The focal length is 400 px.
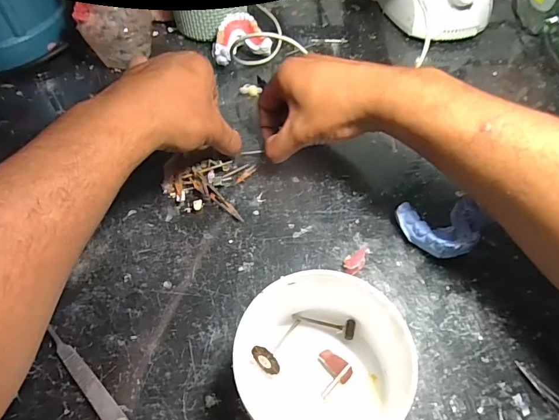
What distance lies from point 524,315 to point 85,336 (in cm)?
29.9

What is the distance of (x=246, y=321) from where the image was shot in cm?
21.6

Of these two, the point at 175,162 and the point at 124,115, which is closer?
the point at 124,115

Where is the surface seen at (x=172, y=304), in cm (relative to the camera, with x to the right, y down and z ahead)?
(-7.6, 6.7, 28.3)

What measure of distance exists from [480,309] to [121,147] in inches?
10.27

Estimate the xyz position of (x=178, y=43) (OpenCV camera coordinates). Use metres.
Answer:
(-0.122, -0.201, 0.483)

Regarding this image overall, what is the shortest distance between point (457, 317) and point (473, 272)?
0.137 ft

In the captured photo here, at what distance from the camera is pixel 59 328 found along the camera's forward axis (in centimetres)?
27.0

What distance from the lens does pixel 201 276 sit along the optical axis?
295 millimetres

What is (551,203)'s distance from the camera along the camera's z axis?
208 millimetres

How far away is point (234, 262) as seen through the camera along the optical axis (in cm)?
30.2

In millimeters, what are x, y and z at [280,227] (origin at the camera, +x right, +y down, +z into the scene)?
(1, 14, 322)

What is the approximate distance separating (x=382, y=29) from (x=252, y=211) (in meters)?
0.323

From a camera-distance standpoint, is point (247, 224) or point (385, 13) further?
point (385, 13)

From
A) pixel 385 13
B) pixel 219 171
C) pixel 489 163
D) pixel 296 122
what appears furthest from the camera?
pixel 385 13

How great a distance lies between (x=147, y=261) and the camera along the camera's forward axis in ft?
0.993

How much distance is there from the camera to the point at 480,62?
458 millimetres

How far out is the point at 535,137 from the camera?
0.217m

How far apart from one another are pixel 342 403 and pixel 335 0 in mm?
507

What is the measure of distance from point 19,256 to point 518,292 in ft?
1.020

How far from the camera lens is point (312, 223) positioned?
325 millimetres

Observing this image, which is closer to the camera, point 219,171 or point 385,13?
point 219,171

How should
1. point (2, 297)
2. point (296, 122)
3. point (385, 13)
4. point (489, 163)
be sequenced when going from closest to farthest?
point (2, 297) < point (489, 163) < point (296, 122) < point (385, 13)
